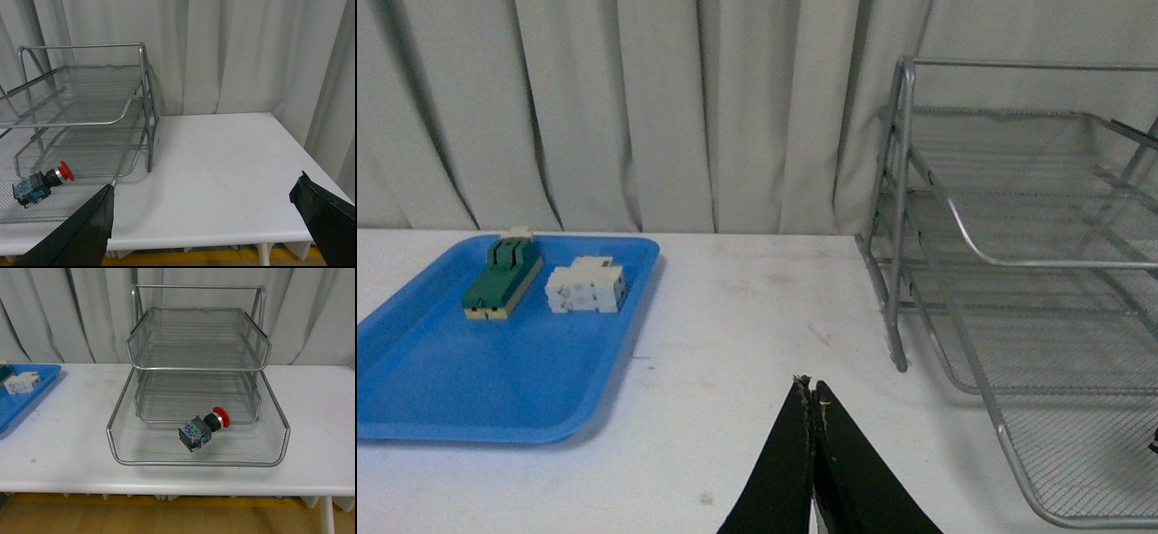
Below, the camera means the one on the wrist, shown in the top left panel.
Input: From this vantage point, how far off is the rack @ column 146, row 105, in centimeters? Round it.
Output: 52 centimeters
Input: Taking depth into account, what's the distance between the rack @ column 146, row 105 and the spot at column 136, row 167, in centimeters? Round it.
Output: 15 centimeters
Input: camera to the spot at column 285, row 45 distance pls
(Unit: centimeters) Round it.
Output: 65 centimeters
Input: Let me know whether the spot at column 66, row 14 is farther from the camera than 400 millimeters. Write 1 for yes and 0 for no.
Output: 1
